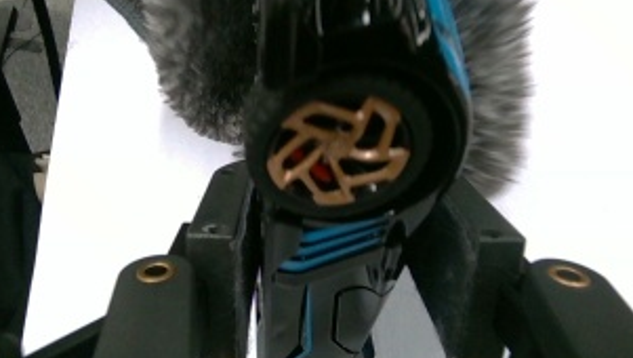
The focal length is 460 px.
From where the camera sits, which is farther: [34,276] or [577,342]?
[34,276]

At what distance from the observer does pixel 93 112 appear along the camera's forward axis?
0.699 ft

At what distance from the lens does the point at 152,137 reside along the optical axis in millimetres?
207

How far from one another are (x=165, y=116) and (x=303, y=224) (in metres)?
0.17

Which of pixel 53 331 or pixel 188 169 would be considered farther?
pixel 188 169

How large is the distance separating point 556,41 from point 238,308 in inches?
9.54

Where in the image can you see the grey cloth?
(190, 26)

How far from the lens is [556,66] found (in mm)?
239

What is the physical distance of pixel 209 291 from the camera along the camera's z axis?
0.232 ft

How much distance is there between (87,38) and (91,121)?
59mm

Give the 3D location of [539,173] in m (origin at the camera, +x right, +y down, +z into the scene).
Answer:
(0.096, -0.003, 0.204)

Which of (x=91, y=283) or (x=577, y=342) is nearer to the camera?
(x=577, y=342)

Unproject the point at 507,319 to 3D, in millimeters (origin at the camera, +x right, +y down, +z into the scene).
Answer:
(28, 21, 70)

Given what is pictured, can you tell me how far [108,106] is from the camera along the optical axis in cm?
21.5

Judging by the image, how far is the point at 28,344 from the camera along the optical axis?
15.9 centimetres

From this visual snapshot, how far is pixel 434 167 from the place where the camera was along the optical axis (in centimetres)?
6.4

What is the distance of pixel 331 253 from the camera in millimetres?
72

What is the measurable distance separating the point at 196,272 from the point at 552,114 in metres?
0.20
